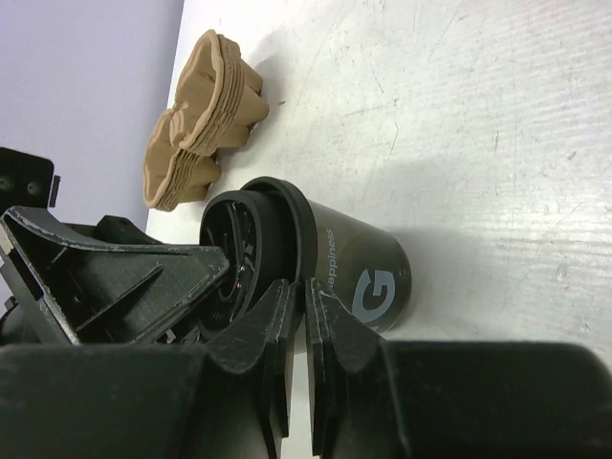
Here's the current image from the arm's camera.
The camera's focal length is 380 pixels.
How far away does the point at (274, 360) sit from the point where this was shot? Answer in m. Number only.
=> 0.073
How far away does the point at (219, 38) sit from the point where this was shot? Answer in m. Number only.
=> 0.352
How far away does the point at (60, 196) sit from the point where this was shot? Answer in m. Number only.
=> 0.629
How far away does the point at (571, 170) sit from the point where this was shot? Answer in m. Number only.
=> 0.163
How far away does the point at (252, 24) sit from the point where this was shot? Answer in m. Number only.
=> 0.447
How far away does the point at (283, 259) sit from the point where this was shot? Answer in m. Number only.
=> 0.155
